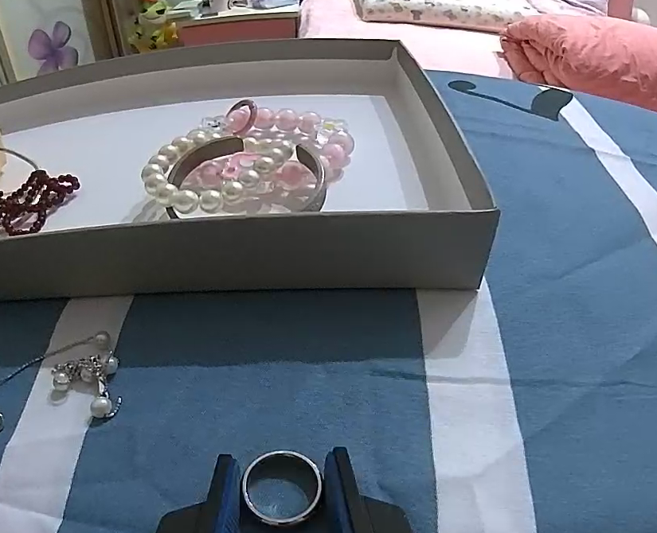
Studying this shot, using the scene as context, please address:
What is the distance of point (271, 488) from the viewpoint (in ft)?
0.39

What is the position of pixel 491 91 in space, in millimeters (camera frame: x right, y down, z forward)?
(120, -131, 331)

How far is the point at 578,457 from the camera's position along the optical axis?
12.5 cm

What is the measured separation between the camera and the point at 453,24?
1.53m

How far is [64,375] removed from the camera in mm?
141

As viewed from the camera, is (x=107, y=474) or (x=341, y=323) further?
(x=341, y=323)

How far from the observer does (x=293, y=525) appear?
0.364ft

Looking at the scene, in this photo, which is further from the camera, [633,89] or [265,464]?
[633,89]

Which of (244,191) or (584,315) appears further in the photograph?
(244,191)

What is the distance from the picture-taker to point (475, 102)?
31.2 cm

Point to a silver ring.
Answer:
[248,492]

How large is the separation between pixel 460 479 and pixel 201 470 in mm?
72

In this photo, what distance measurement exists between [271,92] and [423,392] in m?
0.24

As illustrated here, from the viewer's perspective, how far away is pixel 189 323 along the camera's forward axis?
162 mm

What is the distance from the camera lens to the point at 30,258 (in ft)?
0.50

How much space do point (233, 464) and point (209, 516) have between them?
0.078ft

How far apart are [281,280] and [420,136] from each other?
0.13 m

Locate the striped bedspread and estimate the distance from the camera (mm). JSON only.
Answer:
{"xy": [643, 387], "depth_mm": 143}

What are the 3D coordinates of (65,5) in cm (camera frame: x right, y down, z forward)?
(-98.0, -107.9, 153.8)
